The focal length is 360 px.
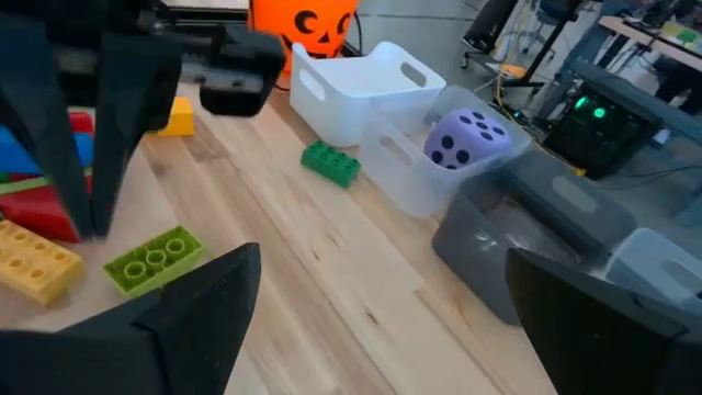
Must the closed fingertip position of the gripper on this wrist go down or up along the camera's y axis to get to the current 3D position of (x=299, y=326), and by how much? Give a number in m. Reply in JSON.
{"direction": "down", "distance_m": 0.083}

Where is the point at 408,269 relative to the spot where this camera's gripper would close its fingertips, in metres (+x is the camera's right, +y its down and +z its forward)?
(0.046, 0.052, 0.246)

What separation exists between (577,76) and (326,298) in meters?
2.99

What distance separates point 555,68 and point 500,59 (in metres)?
0.49

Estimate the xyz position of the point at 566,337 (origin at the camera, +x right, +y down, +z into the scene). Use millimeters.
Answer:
(49, 32, 81)

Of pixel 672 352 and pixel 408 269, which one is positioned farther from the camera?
pixel 408 269

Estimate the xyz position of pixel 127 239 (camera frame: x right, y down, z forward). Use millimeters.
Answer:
(-185, 34, 293)

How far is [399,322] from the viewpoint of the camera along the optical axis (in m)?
0.31

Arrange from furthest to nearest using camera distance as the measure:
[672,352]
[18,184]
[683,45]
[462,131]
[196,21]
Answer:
1. [683,45]
2. [196,21]
3. [462,131]
4. [18,184]
5. [672,352]

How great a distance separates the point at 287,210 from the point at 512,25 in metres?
3.79

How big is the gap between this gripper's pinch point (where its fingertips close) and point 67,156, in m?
0.12

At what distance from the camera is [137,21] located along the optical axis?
0.16 m

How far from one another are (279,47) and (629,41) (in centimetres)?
347.6

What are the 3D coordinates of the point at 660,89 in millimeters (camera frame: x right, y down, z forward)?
(2237, -790, 2562)

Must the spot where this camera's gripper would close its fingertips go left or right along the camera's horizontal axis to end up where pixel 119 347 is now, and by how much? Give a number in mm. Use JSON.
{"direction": "left", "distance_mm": 44}

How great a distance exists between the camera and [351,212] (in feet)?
1.28

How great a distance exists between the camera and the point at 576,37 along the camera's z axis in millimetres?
3079

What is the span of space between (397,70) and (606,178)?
2.63 meters

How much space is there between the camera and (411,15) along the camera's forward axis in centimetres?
413.9

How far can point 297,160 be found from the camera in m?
0.43

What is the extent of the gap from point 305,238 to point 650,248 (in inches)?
14.30

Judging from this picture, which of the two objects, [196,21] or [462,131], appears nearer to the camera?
[462,131]

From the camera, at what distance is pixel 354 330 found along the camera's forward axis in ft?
0.96

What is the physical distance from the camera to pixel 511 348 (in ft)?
1.06

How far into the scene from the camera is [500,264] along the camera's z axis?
32.2cm

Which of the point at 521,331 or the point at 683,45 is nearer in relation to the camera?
the point at 521,331

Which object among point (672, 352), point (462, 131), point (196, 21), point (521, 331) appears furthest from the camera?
point (196, 21)
